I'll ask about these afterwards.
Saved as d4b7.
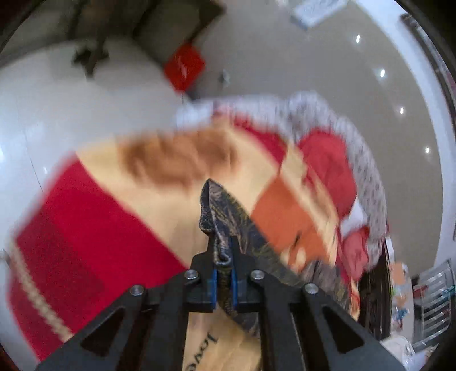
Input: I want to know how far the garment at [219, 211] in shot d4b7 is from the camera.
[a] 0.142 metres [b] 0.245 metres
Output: a
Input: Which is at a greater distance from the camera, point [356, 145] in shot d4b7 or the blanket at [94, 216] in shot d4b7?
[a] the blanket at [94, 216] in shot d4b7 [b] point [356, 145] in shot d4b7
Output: b
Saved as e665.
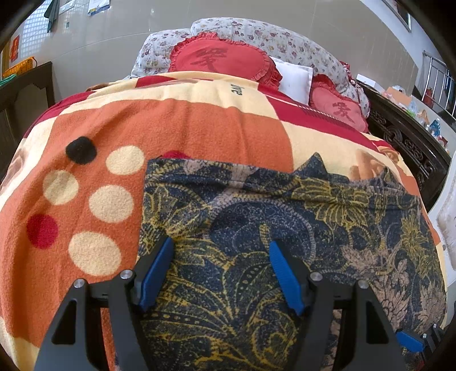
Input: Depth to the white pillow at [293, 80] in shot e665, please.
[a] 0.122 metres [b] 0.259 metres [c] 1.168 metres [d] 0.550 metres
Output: d
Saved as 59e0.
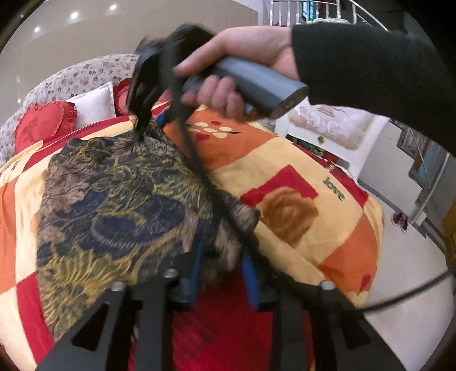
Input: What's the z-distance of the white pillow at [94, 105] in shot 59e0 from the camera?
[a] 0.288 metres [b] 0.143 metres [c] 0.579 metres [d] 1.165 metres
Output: c
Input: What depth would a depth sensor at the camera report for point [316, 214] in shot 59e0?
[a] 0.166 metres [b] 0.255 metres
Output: b
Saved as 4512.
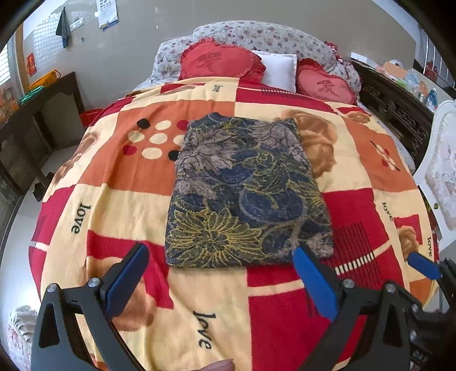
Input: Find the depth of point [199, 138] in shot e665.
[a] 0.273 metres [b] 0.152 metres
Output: b
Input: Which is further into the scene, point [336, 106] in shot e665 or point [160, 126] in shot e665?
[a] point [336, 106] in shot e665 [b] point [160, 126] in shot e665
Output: a
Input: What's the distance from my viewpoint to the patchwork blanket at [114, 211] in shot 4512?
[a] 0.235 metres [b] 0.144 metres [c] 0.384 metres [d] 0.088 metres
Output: a
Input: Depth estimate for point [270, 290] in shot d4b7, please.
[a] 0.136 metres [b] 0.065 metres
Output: b
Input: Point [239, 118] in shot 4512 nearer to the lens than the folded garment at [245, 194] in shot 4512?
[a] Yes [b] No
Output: b
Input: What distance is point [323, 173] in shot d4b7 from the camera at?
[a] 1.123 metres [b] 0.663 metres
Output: b
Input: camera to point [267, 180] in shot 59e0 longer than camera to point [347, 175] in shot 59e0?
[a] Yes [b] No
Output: b
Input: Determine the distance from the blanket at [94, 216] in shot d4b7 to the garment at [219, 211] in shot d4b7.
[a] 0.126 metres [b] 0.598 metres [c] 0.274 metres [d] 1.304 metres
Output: a
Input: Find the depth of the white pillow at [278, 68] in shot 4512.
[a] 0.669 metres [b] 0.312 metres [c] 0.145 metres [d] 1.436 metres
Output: a
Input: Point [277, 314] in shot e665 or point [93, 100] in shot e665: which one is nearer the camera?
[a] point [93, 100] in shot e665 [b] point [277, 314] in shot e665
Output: b
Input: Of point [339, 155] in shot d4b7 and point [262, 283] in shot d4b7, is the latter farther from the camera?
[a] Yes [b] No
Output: b
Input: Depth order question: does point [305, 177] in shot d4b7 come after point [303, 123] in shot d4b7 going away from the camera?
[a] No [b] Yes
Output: a
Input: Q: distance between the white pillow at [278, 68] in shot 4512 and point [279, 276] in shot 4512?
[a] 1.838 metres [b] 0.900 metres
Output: b
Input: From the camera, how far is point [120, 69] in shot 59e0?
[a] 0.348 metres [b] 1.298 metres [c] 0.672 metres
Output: c
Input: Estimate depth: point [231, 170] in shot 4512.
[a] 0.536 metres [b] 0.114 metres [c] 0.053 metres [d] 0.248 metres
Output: d
